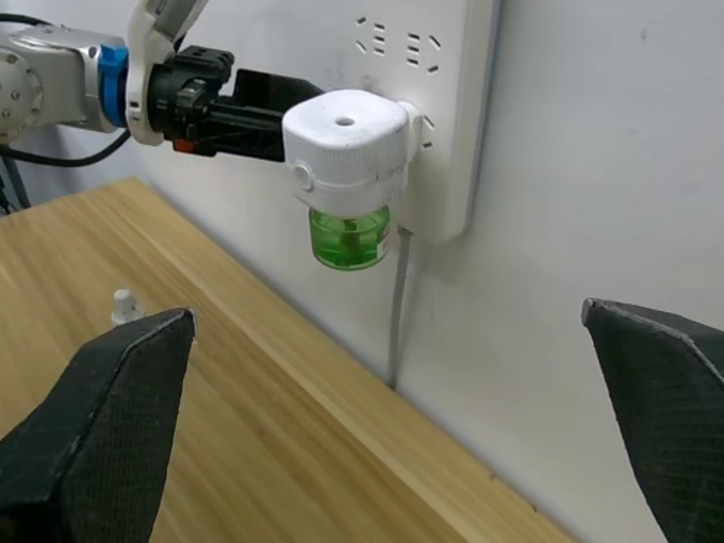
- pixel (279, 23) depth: 38.1 cm
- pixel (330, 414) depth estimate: 43.3 cm
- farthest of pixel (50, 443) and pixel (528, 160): Pixel (528, 160)
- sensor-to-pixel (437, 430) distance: 42.6 cm
